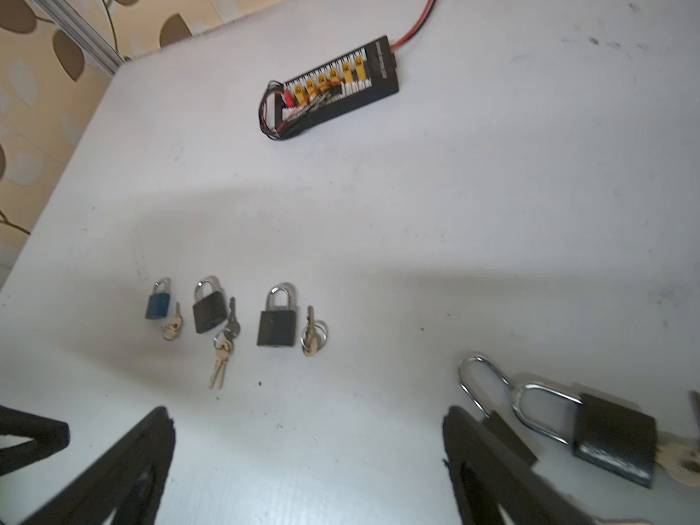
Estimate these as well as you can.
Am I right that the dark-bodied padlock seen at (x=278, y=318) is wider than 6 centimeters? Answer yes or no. No.
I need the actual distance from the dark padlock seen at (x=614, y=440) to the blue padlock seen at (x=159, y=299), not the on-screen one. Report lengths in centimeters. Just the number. 36.6
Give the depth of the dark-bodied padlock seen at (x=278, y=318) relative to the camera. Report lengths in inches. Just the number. 9.9
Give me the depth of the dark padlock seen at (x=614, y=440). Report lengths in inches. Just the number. 5.9
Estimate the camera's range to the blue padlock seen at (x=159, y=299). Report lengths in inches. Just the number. 12.7
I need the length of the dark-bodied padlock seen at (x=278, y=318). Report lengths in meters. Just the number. 0.054
